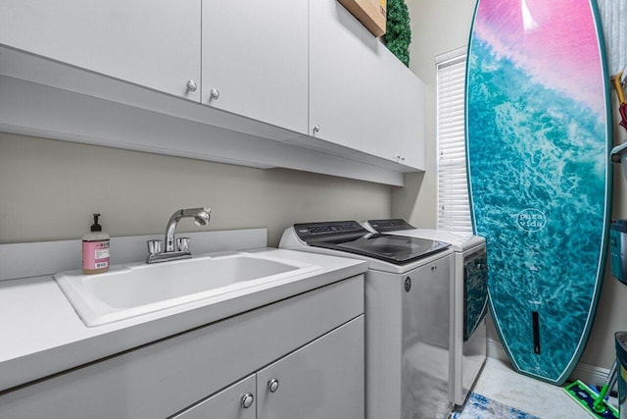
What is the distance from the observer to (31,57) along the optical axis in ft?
2.28

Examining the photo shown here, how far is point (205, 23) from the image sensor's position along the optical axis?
98 centimetres

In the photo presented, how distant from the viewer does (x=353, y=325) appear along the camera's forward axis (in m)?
1.15

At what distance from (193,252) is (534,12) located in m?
2.85

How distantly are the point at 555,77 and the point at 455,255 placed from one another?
1523mm

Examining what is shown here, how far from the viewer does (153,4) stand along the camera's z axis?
2.82ft

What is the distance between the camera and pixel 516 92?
213cm

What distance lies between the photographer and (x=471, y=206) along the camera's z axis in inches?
90.7

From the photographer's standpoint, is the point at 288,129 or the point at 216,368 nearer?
the point at 216,368

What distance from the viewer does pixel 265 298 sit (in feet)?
2.64

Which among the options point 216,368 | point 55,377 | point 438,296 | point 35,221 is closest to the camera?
point 55,377

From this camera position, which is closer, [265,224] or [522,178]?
[265,224]

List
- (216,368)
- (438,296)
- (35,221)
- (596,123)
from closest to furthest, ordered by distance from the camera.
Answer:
1. (216,368)
2. (35,221)
3. (438,296)
4. (596,123)

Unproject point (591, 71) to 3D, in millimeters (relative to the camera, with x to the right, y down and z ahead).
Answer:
(1850, -920, 1873)

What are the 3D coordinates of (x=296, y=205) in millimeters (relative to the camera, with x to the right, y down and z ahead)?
(-116, -27, 1908)

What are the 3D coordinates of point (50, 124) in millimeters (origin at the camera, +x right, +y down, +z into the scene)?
(-846, -274, 904)

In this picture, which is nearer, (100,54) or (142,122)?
(100,54)

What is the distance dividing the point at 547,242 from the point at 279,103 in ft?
6.88

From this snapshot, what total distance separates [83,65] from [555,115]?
2.64 metres

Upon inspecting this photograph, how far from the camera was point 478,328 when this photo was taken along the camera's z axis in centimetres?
194

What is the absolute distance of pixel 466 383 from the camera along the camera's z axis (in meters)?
1.76

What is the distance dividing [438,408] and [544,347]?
1.06 m

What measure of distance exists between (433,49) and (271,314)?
2.85 m
